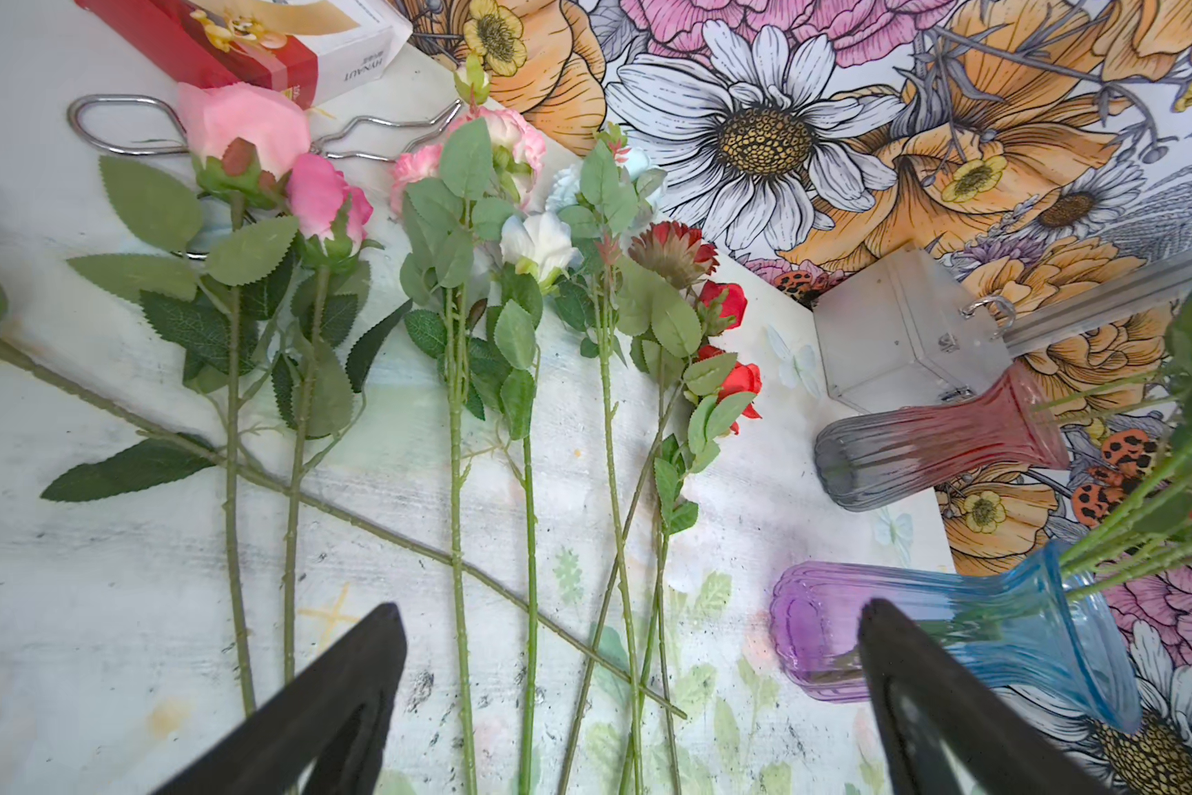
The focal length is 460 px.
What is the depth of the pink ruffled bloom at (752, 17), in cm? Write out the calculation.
Actual size ≈ 27.4 cm
Edge pixels: (630, 17), (943, 17)
Size in the image = 943 - 630 = 313 px
Depth = focal length * actual size / size in the image = 460 * 27.4 / 313 = 40.3 cm
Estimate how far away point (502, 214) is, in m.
0.343
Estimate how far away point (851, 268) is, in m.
0.669
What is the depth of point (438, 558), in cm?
27.9
